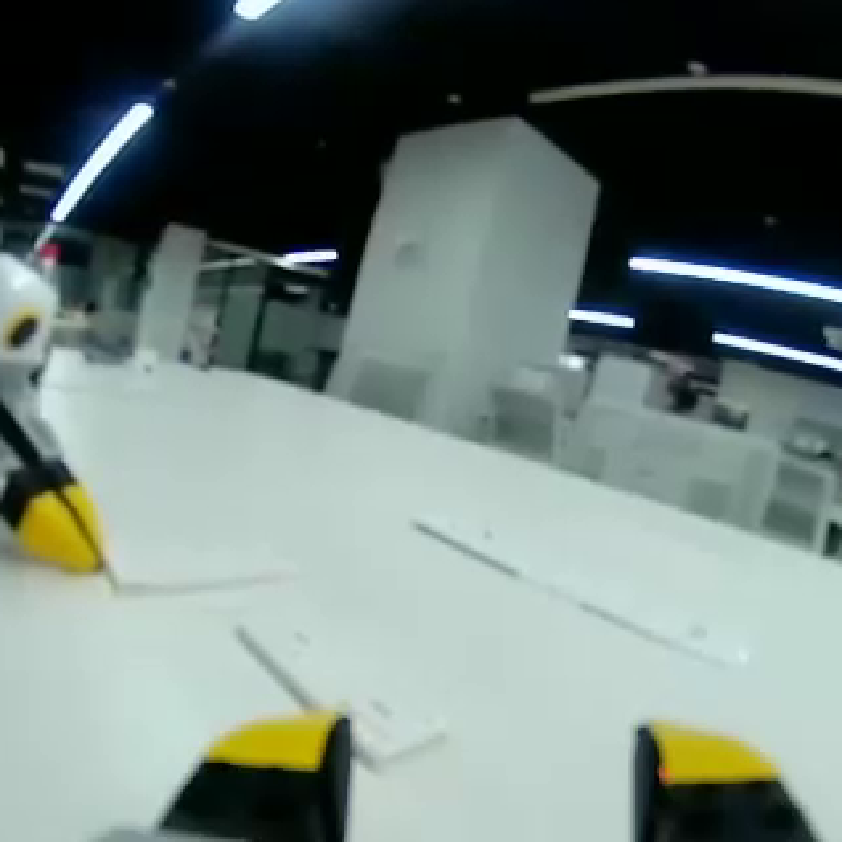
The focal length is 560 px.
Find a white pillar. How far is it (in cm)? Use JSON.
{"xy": [483, 218], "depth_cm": 293.9}
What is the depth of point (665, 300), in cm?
448.5
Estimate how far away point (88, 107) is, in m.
2.834
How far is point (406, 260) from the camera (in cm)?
323.7
